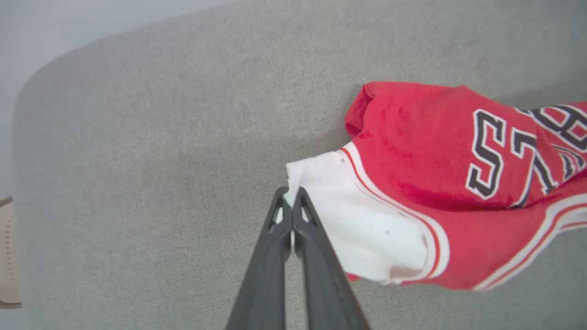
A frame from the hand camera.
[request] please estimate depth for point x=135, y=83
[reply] approximately 293 millimetres
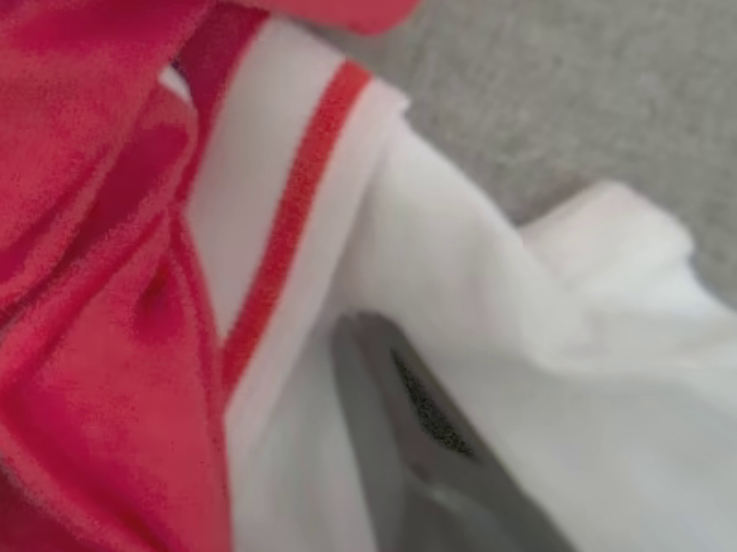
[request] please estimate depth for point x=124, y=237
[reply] approximately 90 millimetres
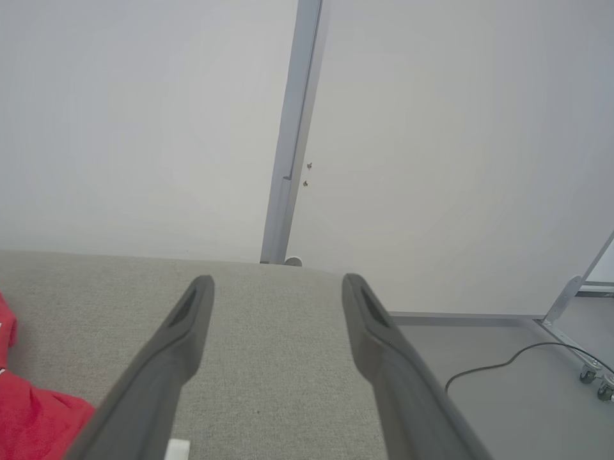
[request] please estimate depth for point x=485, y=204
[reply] approximately 878 millimetres
